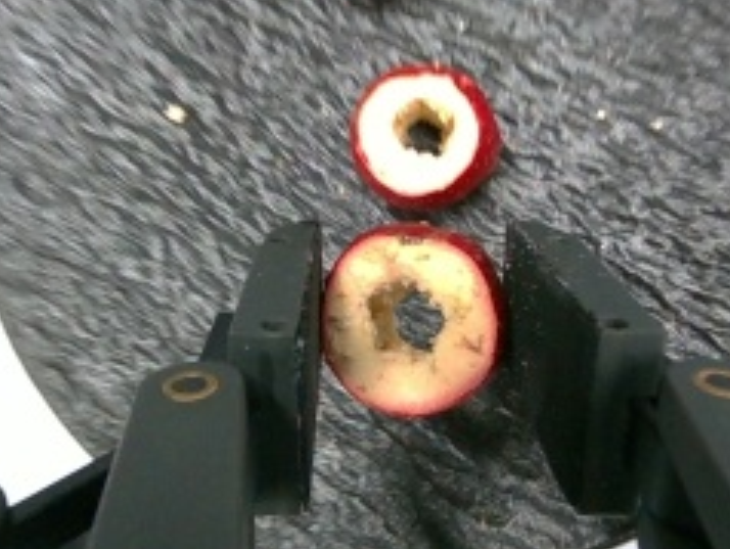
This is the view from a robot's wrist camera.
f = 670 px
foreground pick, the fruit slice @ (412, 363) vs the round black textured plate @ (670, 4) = fruit slice
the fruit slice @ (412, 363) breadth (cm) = 2.2
